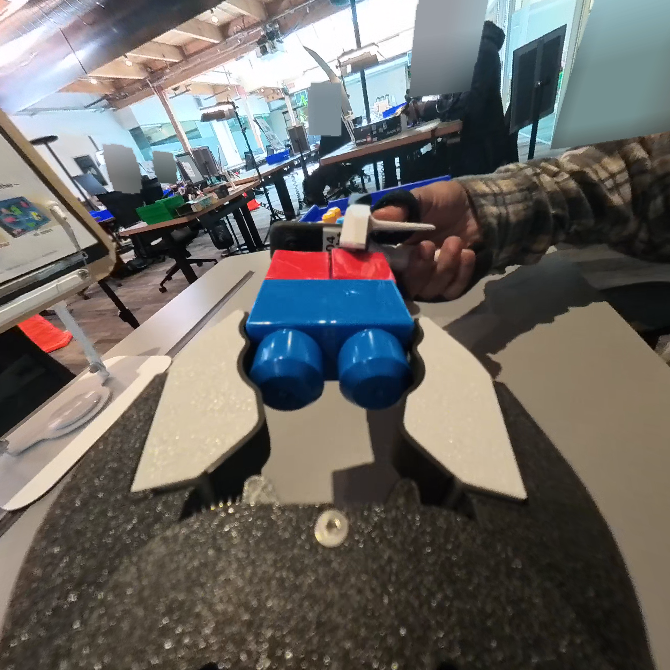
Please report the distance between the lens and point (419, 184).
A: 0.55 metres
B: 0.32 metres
A
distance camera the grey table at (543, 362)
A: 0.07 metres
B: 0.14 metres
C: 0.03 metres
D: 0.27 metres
D
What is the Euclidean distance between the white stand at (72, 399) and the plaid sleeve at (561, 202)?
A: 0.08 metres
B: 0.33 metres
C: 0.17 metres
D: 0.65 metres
D
